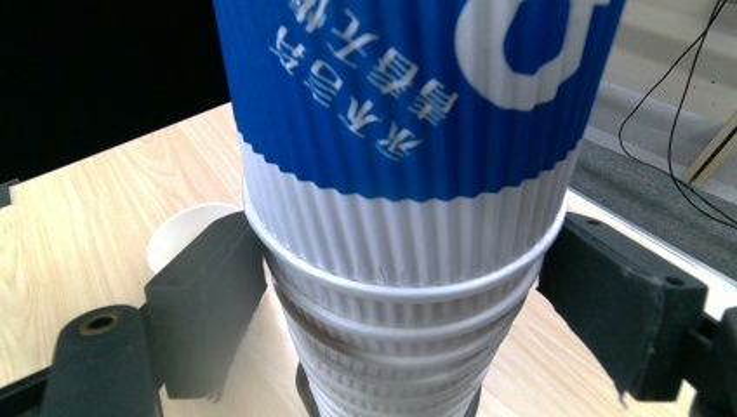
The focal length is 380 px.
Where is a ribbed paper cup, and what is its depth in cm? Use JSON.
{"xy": [412, 101], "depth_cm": 4.4}
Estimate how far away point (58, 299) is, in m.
0.353
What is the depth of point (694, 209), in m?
1.281
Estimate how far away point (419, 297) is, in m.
0.063
